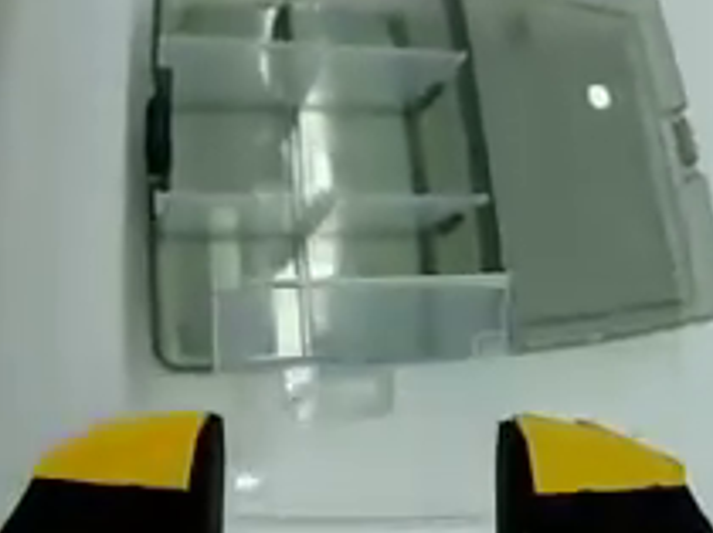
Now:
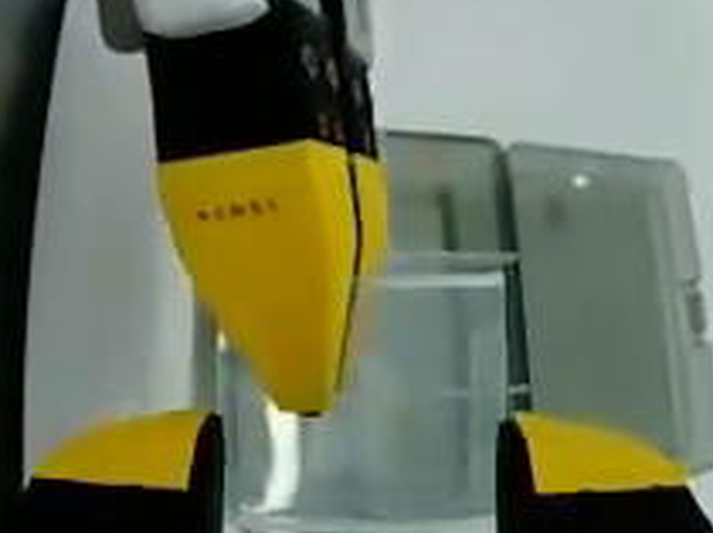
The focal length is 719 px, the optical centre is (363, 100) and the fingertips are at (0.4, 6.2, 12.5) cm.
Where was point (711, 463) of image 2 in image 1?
out of view
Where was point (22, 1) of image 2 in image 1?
out of view
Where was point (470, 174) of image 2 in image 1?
out of view
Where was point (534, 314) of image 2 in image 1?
[497, 128]
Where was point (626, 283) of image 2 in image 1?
[602, 106]
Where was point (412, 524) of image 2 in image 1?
[369, 365]
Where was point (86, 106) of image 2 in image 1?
out of view
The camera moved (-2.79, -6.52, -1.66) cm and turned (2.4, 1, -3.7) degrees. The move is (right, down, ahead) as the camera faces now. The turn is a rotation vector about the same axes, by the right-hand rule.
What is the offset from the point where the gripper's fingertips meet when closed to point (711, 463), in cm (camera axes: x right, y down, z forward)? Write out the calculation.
In image 1: out of view, so can't triangulate
Depth ≈ 28.3 cm
Right of the camera ≈ 16.7 cm
Down from the camera ≈ 17.4 cm
Offset = (right, down, depth) - fingertips = (16.7, 17.4, 28.3) - (0.4, 6.2, 12.5) = (16.3, 11.2, 15.8) cm
Between the fingers? no
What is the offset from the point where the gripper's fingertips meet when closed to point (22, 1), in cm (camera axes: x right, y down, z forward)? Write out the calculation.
In image 1: out of view, so can't triangulate
Depth ≈ 30.2 cm
Right of the camera ≈ -15.7 cm
Down from the camera ≈ -4.5 cm
Offset = (right, down, depth) - fingertips = (-15.7, -4.5, 30.2) - (0.4, 6.2, 12.5) = (-16.1, -10.7, 17.7) cm
Between the fingers? no
